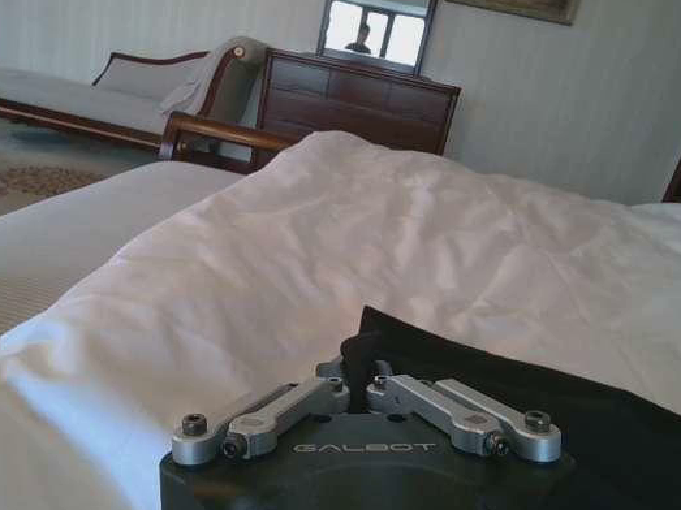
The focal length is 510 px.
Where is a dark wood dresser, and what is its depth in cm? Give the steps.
Position in the image: (311, 93)
Opposite edges: (261, 90), (450, 120)
Span in the image = √((450 − 261)² + (120 − 90)²) = 191 px
Physical span ≈ 114.8 cm
Depth = focal length × physical span ÷ span in the image = 510 × 114.8 ÷ 191 = 306.5 cm
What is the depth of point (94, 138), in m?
3.517
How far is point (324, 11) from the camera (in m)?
3.334
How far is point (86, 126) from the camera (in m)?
3.009
